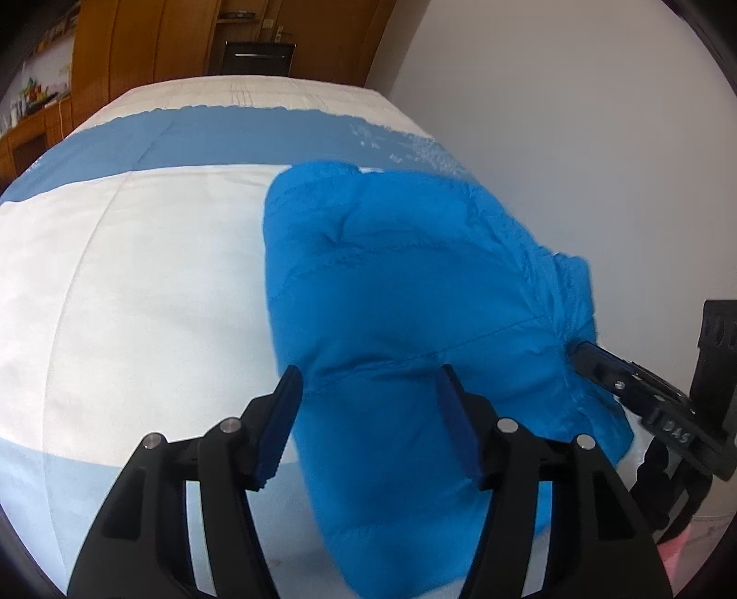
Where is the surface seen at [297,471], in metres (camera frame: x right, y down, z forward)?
(-0.040, 0.093, 0.134)

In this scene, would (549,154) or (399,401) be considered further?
(549,154)

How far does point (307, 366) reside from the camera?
11.3 centimetres

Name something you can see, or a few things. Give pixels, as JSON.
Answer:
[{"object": "blue puffer jacket", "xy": [415, 295]}]

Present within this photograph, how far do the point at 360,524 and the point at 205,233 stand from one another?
0.242 meters

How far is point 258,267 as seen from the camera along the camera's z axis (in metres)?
0.213

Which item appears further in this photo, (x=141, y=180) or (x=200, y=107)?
(x=200, y=107)

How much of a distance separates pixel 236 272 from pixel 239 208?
84 millimetres

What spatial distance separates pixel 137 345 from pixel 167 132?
39.3cm

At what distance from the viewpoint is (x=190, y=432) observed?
0.419 ft

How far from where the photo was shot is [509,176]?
968 mm

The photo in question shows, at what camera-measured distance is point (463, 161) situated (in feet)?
3.858

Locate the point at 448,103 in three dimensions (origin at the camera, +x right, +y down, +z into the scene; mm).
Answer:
(409, -1045, 1175)

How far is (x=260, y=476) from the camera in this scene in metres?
0.058

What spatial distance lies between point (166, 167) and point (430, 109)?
1.521m

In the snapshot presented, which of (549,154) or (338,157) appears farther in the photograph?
(549,154)

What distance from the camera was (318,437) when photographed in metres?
0.099

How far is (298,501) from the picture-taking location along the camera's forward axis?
12.4 centimetres
